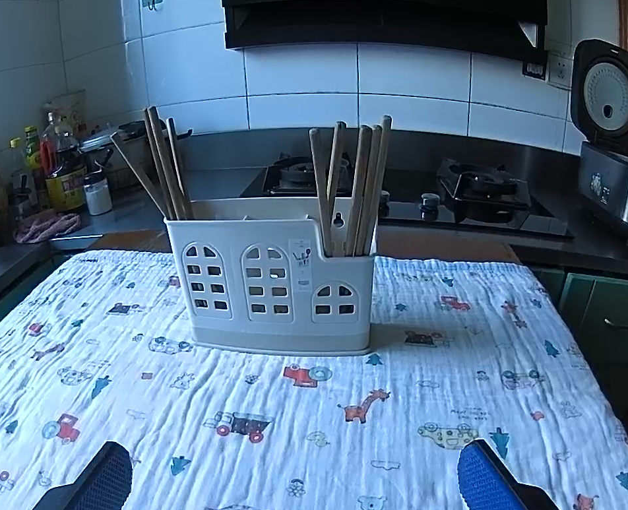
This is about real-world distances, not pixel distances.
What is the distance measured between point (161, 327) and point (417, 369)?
291 mm

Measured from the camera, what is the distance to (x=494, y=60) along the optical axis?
101.9 cm

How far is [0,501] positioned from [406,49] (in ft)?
4.16

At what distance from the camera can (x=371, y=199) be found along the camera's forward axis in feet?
1.02

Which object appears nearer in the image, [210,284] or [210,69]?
[210,284]

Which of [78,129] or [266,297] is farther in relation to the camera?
[78,129]

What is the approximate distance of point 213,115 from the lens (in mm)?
1195

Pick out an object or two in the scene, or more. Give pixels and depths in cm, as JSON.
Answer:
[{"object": "black gas hob", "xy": [465, 200], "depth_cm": 89.8}]

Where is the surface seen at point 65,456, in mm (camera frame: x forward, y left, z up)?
(269, 214, -164)

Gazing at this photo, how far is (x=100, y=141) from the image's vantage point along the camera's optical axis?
3.328 ft

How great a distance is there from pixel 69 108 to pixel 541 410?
145.6cm

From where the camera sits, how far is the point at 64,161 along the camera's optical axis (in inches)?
36.16

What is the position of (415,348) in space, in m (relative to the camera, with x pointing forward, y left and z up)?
(0.404, -0.106, -0.093)

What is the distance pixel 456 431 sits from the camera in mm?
296

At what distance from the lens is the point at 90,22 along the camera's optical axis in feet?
3.49

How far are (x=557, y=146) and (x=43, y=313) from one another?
1.37 metres

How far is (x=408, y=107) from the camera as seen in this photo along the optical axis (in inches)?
44.26

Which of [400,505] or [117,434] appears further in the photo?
[117,434]
